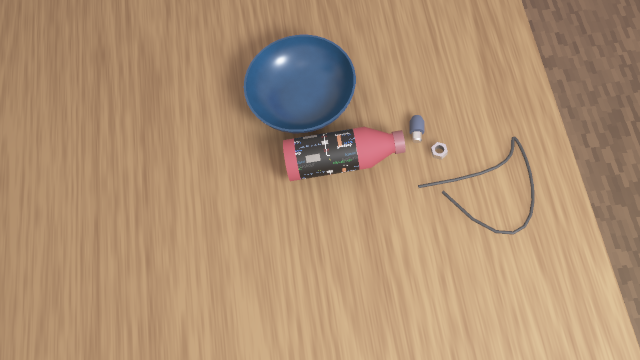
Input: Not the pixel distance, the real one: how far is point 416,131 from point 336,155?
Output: 0.120 m
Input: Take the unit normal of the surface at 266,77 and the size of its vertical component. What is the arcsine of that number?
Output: 51 deg
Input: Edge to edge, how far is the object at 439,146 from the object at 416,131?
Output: 0.016 m
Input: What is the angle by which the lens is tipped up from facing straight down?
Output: 24 deg
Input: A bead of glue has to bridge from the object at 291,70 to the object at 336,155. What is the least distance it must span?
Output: 0.007 m
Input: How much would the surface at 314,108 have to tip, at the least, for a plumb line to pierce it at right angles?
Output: 1 deg
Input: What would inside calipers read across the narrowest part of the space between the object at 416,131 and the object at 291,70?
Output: 0.084 m
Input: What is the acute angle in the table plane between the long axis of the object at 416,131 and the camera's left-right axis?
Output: 86 deg
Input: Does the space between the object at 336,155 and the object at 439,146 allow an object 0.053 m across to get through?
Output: no
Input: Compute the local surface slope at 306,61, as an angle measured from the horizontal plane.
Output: 33 deg
